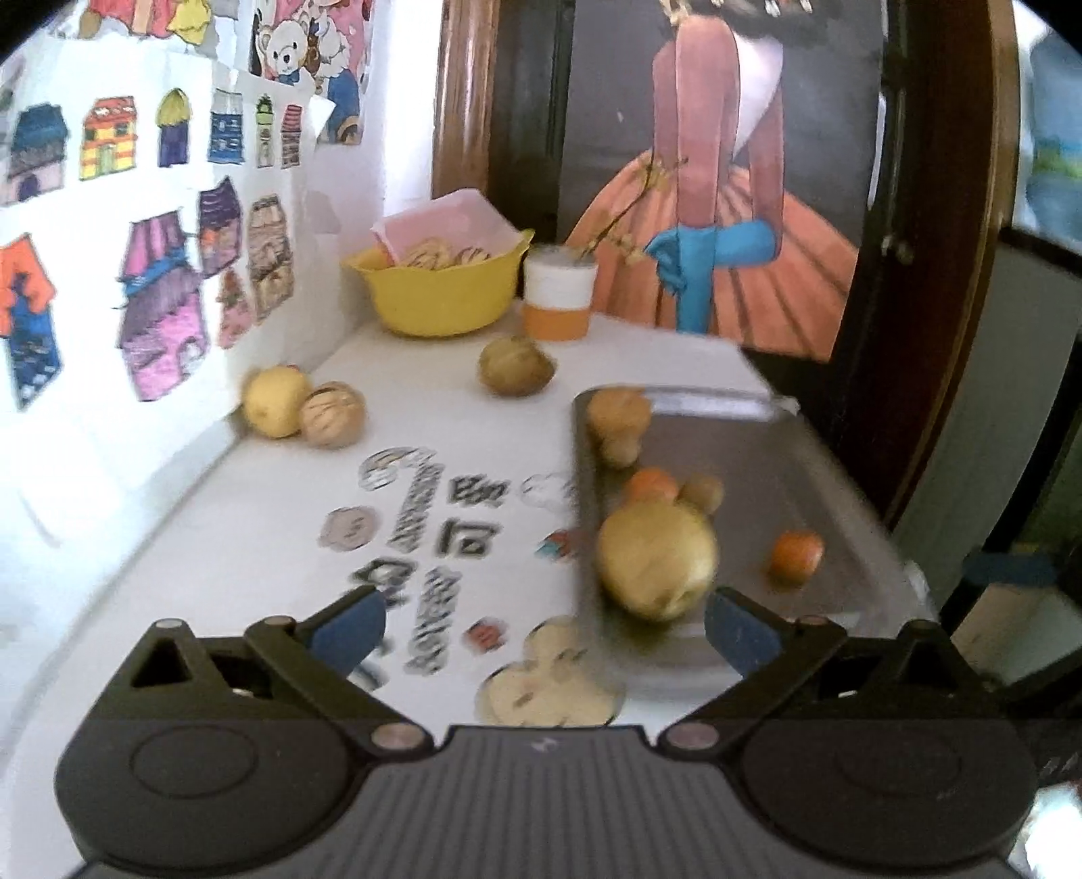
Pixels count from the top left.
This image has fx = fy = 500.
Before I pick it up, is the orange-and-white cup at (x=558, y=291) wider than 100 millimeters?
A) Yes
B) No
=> B
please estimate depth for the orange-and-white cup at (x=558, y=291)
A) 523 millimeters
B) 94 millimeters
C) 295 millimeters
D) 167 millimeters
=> A
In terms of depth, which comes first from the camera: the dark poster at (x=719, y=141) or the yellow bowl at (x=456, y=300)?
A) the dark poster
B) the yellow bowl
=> B
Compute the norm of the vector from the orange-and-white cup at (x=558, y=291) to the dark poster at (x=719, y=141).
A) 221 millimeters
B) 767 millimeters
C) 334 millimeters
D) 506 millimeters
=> D
